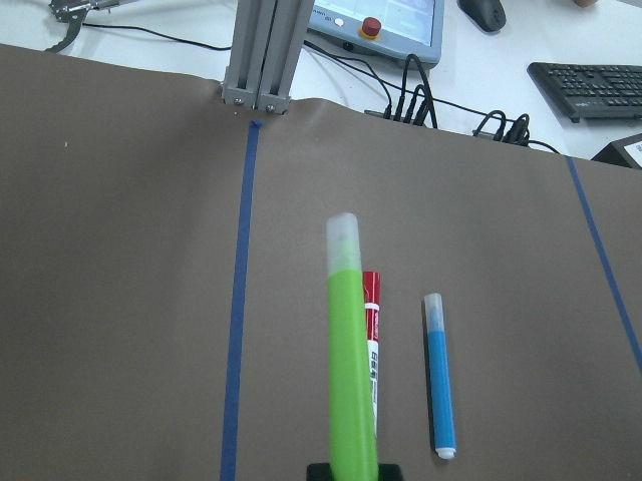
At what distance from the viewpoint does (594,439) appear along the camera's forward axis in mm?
401

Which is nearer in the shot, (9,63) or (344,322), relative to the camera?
(344,322)

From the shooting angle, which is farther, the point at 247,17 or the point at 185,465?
the point at 247,17

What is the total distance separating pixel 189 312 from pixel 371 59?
556mm

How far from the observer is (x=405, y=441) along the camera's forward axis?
357 mm

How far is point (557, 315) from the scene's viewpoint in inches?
18.13

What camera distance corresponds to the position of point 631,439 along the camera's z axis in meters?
0.411

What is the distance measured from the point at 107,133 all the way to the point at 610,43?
1.066 metres

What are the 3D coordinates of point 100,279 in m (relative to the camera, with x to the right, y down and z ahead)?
(-0.170, 0.028, 0.359)

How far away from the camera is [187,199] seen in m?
0.415

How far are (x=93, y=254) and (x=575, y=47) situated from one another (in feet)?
3.307

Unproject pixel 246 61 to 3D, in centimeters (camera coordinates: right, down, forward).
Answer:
(-7.0, -17.1, 44.0)

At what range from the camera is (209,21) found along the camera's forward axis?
70.3cm

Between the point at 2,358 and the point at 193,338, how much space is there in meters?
0.125

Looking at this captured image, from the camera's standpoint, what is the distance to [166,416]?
322 mm

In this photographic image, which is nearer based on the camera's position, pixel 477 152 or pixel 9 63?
pixel 9 63

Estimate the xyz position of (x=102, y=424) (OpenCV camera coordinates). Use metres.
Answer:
(-0.145, 0.121, 0.310)

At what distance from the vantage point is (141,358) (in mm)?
338

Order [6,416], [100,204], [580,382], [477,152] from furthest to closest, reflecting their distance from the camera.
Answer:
[477,152] > [580,382] > [100,204] > [6,416]

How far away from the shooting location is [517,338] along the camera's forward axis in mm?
434

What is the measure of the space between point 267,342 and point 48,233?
19.2 centimetres

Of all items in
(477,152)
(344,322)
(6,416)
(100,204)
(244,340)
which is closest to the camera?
(344,322)

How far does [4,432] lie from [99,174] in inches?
8.32
